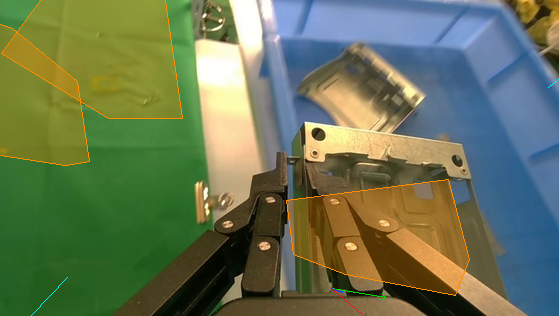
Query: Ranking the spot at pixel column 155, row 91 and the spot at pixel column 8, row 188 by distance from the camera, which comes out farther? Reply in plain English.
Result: The spot at pixel column 155, row 91 is further away.
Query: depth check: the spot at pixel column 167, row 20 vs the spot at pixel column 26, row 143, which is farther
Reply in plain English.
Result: I'd go with the spot at pixel column 167, row 20.
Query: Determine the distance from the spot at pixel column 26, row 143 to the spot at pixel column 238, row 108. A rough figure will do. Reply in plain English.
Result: roughly 15 in
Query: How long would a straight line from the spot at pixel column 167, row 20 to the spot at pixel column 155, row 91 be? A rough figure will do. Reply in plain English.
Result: Around 8 in, point to point.
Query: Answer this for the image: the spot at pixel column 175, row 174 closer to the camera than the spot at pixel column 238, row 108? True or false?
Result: True
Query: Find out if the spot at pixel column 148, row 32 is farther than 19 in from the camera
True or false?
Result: True
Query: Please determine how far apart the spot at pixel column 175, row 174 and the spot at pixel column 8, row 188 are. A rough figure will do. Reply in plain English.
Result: Looks like 9 in.
